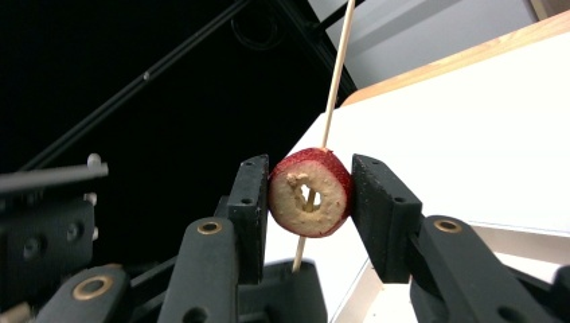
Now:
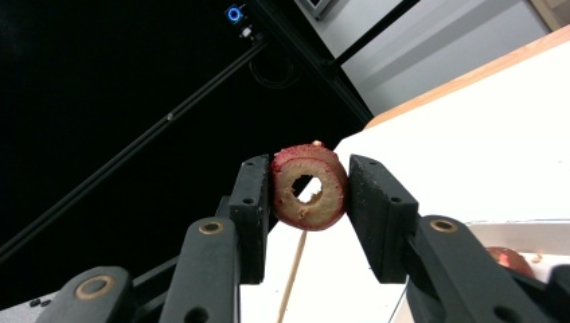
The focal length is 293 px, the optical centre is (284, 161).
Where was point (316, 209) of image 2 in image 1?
moved
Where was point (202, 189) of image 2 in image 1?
[181, 151]
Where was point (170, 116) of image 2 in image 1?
[146, 75]
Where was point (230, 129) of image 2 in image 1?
[210, 91]
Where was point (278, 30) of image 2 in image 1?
out of view
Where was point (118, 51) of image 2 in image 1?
out of view
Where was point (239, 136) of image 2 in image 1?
[219, 99]
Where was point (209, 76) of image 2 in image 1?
[187, 32]
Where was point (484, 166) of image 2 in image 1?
[442, 161]
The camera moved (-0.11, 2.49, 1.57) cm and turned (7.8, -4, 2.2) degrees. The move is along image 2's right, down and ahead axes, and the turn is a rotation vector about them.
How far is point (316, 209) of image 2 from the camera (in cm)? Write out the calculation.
Same point in image 1: it moved, so can't triangulate
Depth ≈ 9.1 cm
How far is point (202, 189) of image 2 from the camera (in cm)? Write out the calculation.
Same point in image 1: (181, 151)
Lens distortion: small
Without the rotation = (181, 151) rotated by (-7.8, 4, -2.2) degrees = (203, 194)
Disparity in y = 194 - 189 = 5 px, too small to triangulate
Depth ≈ 120.6 cm
